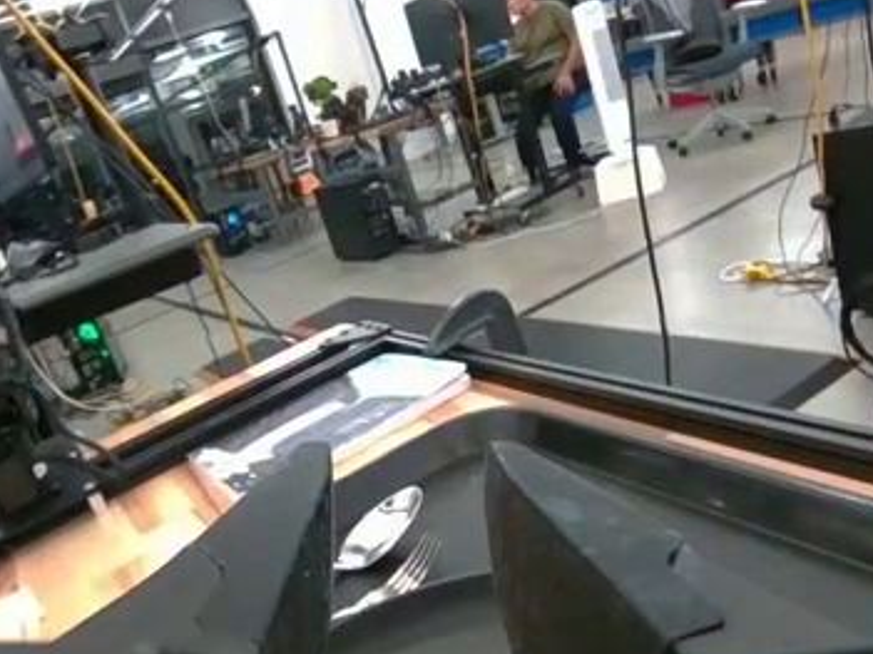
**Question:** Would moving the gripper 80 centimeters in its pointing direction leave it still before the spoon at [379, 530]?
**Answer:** Nope.

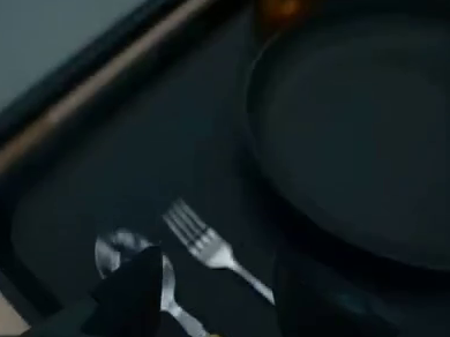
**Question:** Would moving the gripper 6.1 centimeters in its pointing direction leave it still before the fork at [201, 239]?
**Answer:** Yep.

